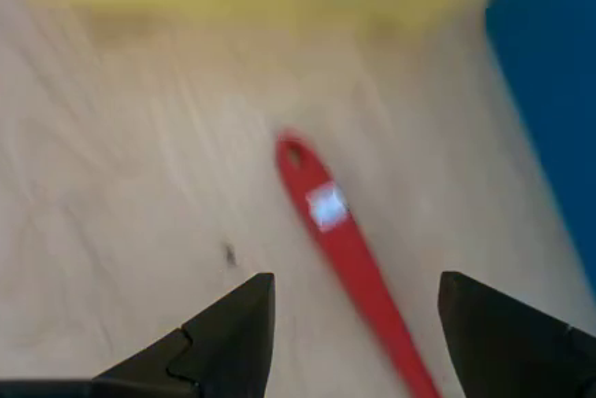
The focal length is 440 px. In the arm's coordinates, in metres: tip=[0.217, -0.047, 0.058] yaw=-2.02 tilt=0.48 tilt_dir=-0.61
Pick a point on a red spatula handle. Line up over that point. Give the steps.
Red spatula handle: at (347, 261)
Going straight down, the gripper lands at: (325, 279)
Gap right in the picture ≈ 0.008 m
Gap up in the picture ≈ 0.007 m
Picture right, in the arm's axes = (cos(yaw), sin(yaw)) = (cos(-2.02), sin(-2.02)) = (-0.434, -0.901)
Picture up, in the arm's axes = (-sin(yaw), cos(yaw)) = (0.901, -0.434)
Move = gap right × picture right + gap up × picture up = 0.008 × (-0.434, -0.901) + 0.007 × (0.901, -0.434) = (0.003, -0.010) m
New position = tip + move = (0.217, -0.047) + (0.003, -0.010) = (0.220, -0.057) m
Distance to move = √(0.003² + (-0.010)²) = 0.010 m
Lined up to begin with (within 0.02 m)? 0.010 < 0.02, so yes
